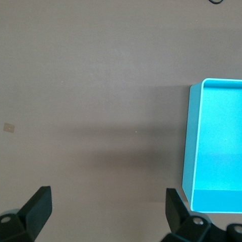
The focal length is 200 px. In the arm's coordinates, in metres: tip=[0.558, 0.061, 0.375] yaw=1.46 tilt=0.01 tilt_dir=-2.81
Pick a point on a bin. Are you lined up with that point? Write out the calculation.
Bin: at (190, 152)
Spot straight below the gripper: (118, 129)
Gap right in the picture ≈ 0.183 m
Gap up in the picture ≈ -0.053 m
Picture right, in the arm's axes = (cos(yaw), sin(yaw)) = (cos(1.46), sin(1.46)) = (0.111, 0.994)
Picture up, in the arm's axes = (-sin(yaw), cos(yaw)) = (-0.994, 0.111)
Move = gap right * picture right + gap up * picture up = 0.183 * (0.111, 0.994) + (-0.053) * (-0.994, 0.111) = (0.073, 0.176) m
Goal = tip + move = (0.558, 0.061) + (0.073, 0.176) = (0.631, 0.237) m
Length of the move = sqrt(0.073^2 + 0.176^2) = 0.191 m
Lined up (within 0.02 m)? 0.191 >= 0.02, so no
